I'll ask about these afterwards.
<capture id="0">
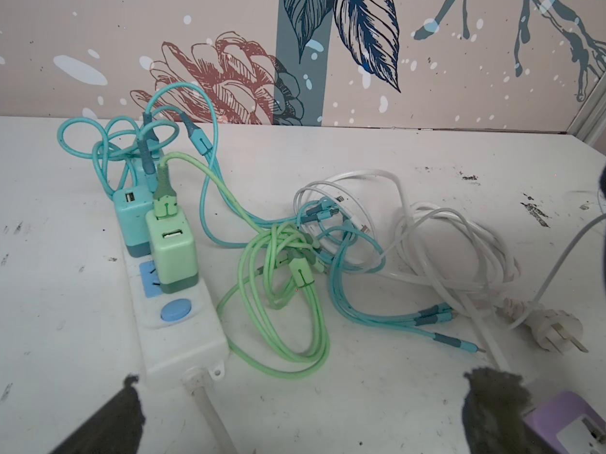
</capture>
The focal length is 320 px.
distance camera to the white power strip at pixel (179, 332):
0.216m.
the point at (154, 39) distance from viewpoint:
0.450m.
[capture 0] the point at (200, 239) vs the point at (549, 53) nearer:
The point at (200, 239).
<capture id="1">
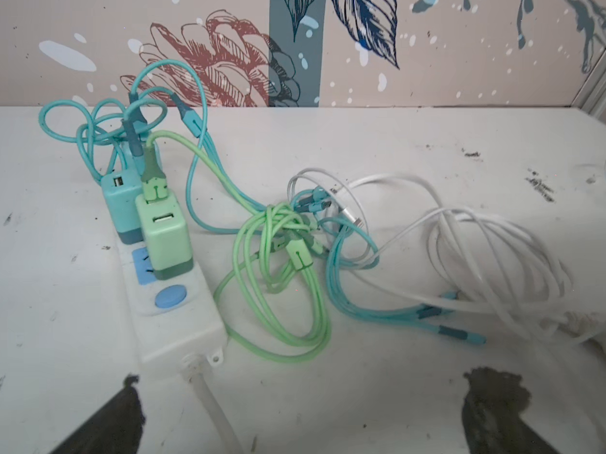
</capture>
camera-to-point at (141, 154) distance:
0.216m.
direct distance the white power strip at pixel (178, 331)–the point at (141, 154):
0.111m.
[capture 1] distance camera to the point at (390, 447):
0.201m.
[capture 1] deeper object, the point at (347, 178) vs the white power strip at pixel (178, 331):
The point at (347, 178).
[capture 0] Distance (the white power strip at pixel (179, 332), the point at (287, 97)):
0.424m.
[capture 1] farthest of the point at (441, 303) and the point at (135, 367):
The point at (441, 303).
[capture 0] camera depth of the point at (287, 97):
0.539m.
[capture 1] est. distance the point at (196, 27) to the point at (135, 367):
0.426m.
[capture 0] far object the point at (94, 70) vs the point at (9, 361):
The point at (94, 70).
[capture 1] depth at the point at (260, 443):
0.195m.
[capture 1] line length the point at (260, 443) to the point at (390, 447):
0.078m.
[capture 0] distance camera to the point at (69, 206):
0.326m.
